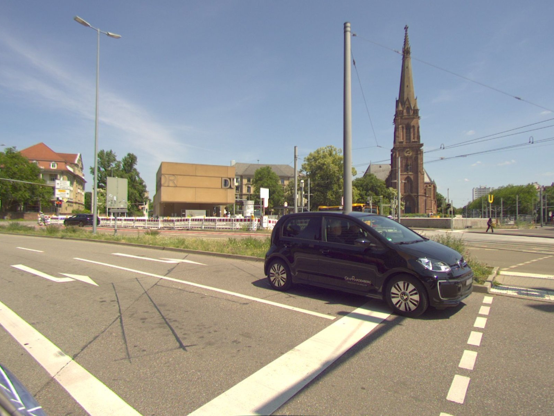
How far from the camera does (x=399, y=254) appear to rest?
498 cm

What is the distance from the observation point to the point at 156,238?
745 inches

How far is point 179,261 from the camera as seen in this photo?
10.7 metres

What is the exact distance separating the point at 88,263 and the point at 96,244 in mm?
7648

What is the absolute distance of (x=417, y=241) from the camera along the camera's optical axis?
597 cm

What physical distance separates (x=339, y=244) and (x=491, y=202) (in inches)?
1897

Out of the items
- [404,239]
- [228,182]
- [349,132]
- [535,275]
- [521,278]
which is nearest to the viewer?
[404,239]

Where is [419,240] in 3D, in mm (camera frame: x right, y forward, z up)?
(2462, 5959, -539)

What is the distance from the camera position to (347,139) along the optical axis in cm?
1048

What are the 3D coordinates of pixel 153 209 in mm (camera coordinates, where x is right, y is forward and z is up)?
(-20590, 58019, -218)

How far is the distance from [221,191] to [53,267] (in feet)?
114

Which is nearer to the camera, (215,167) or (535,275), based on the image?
(535,275)

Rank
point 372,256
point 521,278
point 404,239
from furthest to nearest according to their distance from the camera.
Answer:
point 521,278 → point 404,239 → point 372,256

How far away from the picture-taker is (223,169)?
44.5 meters

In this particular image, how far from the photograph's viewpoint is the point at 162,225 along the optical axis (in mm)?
35942

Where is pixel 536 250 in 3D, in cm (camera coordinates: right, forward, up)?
(1162, 1539, -184)

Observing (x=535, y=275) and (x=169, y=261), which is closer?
(x=535, y=275)

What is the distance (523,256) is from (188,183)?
3639cm

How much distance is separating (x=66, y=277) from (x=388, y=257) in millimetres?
7403

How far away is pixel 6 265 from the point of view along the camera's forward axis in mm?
10116

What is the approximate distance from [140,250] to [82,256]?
2338 millimetres

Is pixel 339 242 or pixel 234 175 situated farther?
pixel 234 175

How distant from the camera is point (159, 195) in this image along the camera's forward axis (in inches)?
1732
